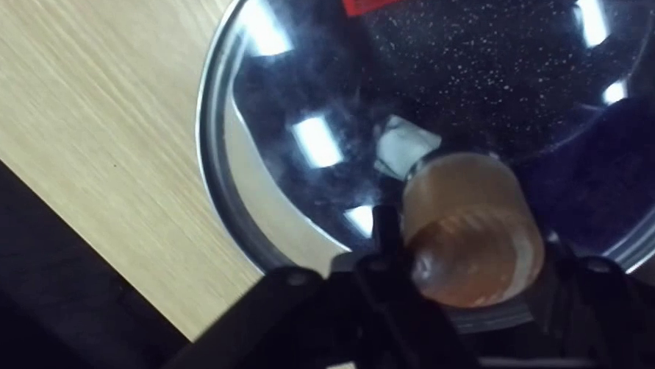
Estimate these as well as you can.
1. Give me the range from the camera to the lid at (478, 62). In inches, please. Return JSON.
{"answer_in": 6.9}
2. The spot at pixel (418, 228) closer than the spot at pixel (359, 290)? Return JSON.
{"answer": false}
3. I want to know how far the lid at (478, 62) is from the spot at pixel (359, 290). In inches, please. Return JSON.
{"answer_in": 3.8}
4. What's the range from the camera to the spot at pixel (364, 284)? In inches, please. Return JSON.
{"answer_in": 4.7}
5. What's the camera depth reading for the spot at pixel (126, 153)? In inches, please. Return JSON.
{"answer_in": 13.8}
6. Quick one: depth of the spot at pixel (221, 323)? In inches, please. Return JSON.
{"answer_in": 4.1}
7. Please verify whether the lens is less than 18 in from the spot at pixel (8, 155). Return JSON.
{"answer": true}
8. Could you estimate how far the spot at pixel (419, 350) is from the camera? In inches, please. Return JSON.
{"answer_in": 3.5}
